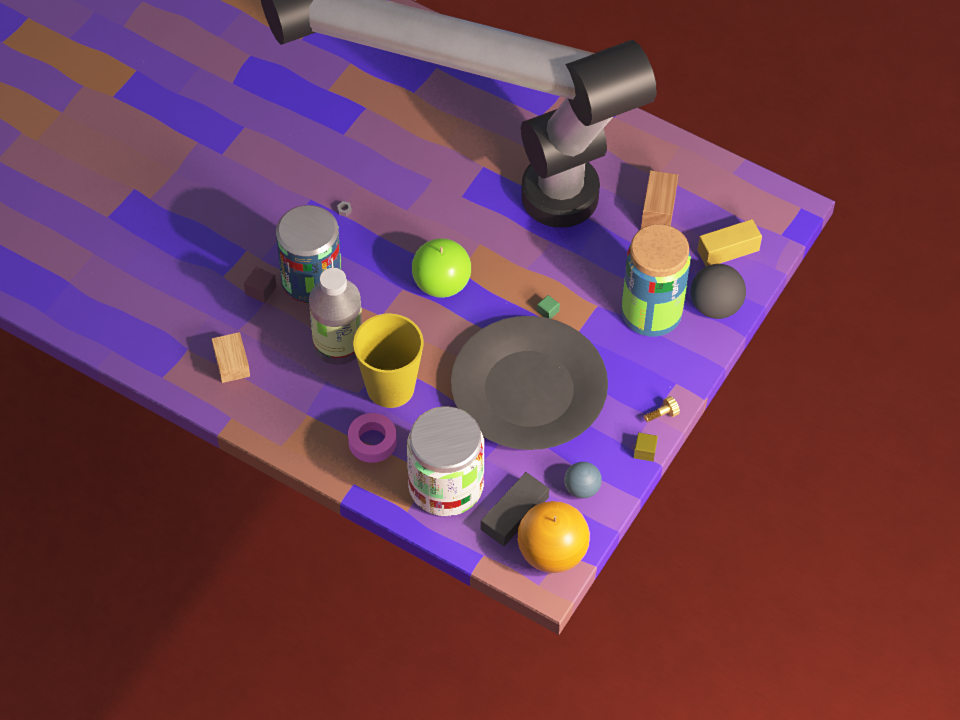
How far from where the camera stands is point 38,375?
3.90m

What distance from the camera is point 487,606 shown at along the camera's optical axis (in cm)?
367.8

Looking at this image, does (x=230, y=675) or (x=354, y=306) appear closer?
(x=354, y=306)

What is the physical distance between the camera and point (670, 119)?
13.750 feet

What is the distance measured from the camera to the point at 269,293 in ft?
9.35

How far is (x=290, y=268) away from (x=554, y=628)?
0.54 metres

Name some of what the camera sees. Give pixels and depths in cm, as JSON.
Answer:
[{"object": "block", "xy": [260, 284], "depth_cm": 283.4}, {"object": "jar", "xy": [655, 280], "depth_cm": 272.6}]

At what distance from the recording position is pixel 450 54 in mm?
2650

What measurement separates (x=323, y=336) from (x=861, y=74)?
1.79 metres

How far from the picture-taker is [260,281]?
111.65 inches

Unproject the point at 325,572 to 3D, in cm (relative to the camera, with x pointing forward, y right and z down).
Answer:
(370.7, -24.4, 33.5)

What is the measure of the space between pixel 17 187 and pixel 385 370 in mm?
582

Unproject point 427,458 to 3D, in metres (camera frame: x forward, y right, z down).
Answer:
(2.610, -0.058, 0.109)

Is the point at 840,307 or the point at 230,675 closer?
the point at 230,675

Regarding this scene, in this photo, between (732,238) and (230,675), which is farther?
(230,675)

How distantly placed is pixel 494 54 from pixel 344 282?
1.032 ft

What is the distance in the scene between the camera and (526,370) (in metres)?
2.80

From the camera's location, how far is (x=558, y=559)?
8.567 feet
